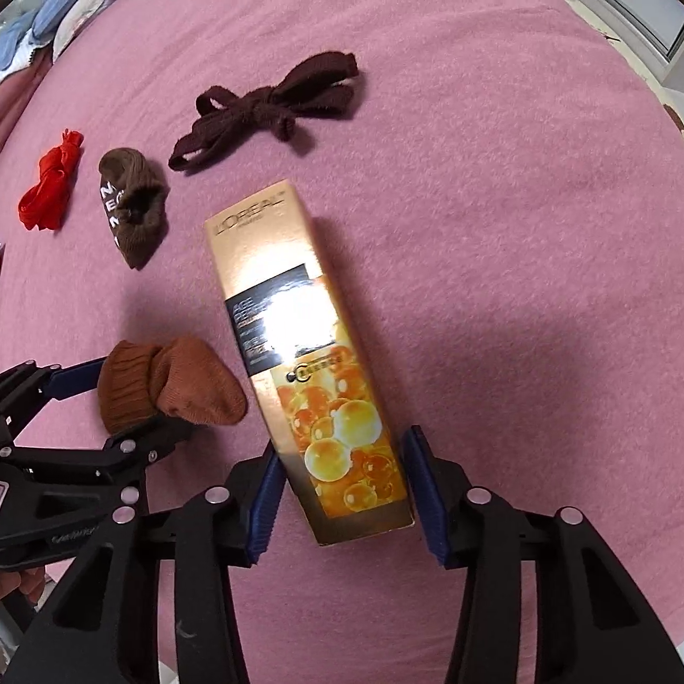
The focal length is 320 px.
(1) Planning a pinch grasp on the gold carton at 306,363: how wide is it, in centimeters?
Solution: The gold carton at 306,363: about 3.6 centimeters.
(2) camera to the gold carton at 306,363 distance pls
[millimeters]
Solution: 99 millimeters.
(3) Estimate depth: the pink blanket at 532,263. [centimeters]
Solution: Roughly 11.0 centimeters from the viewpoint.
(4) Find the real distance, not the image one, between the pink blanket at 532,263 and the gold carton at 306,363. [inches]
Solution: Roughly 3.8 inches in a straight line.
